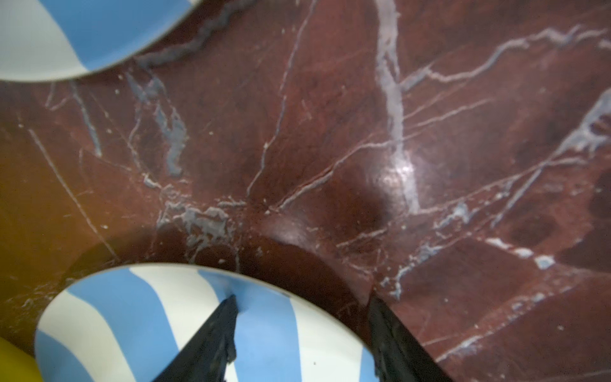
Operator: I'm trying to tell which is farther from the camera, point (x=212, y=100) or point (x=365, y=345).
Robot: Point (x=365, y=345)
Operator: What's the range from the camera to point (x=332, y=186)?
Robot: 81 mm
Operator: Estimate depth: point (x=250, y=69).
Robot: 70 mm
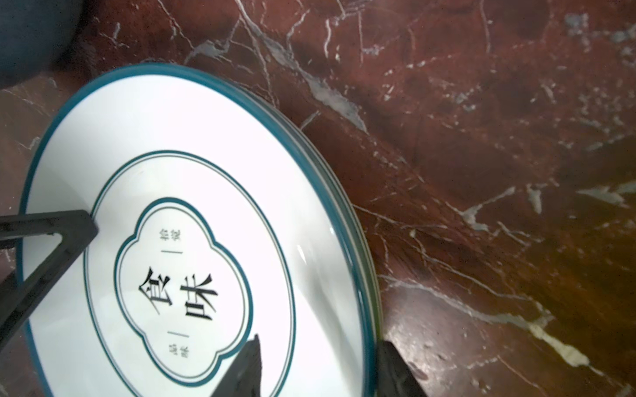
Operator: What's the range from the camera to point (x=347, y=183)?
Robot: 133 mm
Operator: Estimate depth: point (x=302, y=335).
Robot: 121 mm
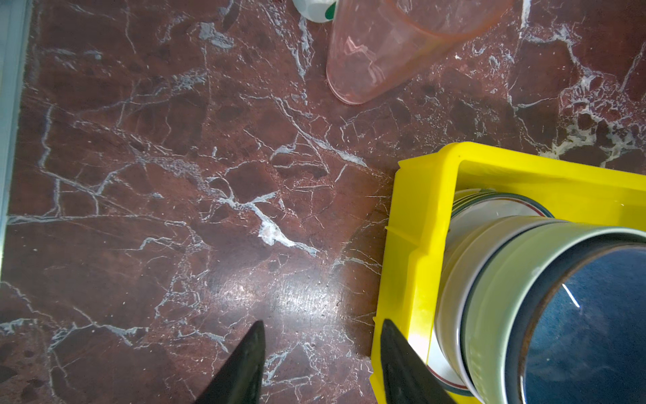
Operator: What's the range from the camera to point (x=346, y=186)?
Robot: 247 mm
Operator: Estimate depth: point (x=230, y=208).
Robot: 229 mm
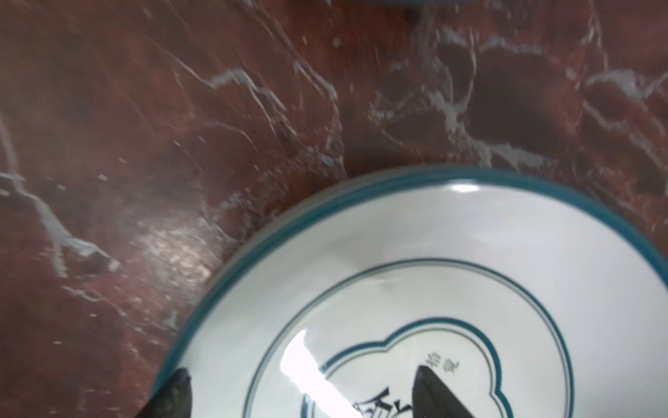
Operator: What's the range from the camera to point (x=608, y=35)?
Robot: 137 mm
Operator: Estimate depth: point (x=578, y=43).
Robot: 136 mm
